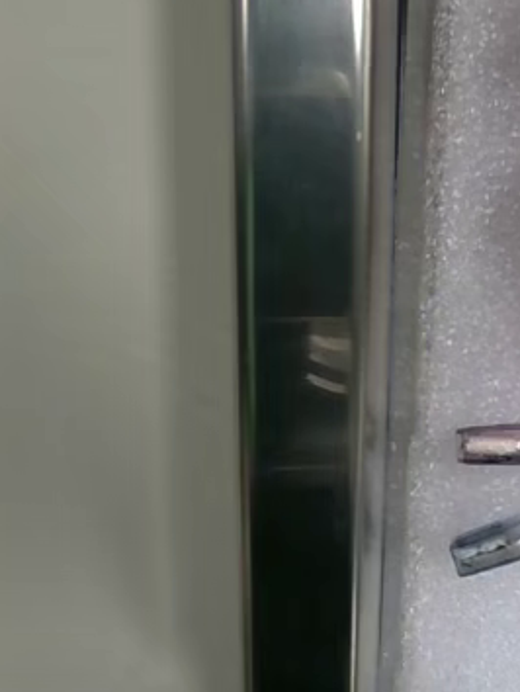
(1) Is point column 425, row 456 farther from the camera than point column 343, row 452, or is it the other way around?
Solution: Of point column 425, row 456 and point column 343, row 452, the one sitting further away is point column 425, row 456.
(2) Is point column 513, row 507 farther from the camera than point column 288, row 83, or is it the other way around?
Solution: Of point column 513, row 507 and point column 288, row 83, the one sitting further away is point column 513, row 507.
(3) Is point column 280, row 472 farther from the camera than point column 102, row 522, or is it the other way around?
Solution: Of point column 280, row 472 and point column 102, row 522, the one sitting further away is point column 102, row 522.
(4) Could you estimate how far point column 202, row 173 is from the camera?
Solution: In camera coordinates, point column 202, row 173 has a depth of 8.8 cm.
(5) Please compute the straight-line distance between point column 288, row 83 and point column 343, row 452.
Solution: Point column 288, row 83 and point column 343, row 452 sit about 3.3 cm from each other.
